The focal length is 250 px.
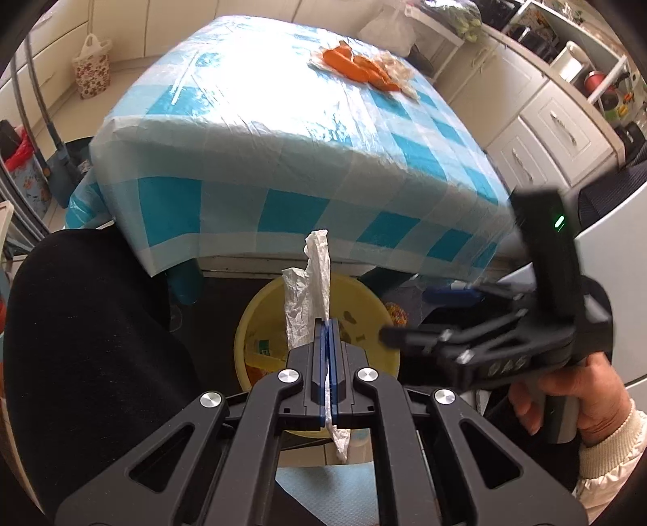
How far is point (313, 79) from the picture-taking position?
0.234m

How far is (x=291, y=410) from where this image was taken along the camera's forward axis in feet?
0.220

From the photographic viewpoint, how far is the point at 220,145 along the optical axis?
0.499 ft

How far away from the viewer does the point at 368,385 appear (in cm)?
7.3

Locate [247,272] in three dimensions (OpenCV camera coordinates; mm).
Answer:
(-168, 20, 546)

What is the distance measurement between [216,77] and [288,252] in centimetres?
20.4

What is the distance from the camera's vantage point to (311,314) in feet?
0.445

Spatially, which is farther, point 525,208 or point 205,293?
point 205,293

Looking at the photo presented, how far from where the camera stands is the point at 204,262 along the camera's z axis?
0.496 m

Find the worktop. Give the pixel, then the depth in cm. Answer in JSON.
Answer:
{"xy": [283, 134], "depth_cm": 16.4}

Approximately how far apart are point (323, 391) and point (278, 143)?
0.524ft

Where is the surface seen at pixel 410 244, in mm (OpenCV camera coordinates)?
(113, -23, 301)

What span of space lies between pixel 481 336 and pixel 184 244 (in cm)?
23.6

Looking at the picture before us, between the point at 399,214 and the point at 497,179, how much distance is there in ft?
0.727

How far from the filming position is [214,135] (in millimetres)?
147

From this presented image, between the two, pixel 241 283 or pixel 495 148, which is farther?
pixel 495 148

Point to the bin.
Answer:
(264, 322)

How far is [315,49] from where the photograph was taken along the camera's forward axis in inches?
11.96

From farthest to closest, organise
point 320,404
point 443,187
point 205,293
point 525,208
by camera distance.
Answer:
point 205,293 > point 443,187 > point 525,208 > point 320,404
